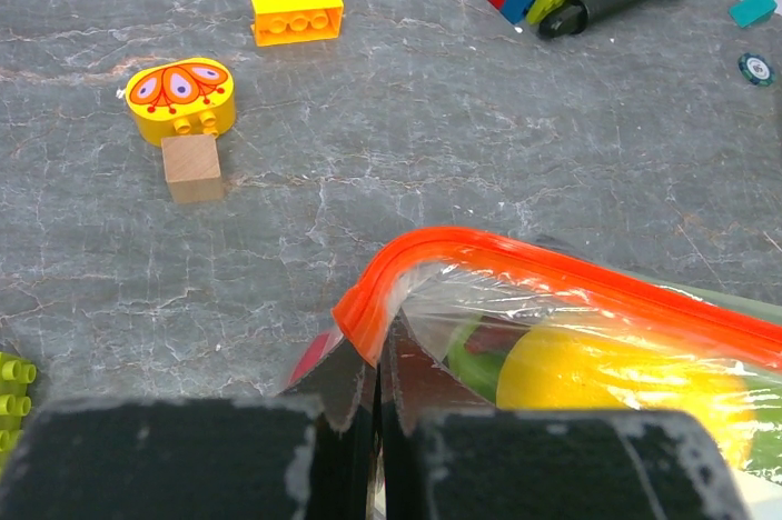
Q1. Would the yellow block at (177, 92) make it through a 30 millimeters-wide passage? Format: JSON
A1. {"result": false}

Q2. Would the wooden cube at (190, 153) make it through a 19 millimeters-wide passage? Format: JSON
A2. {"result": false}

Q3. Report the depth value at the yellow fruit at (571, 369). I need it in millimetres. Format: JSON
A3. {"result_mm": 151}

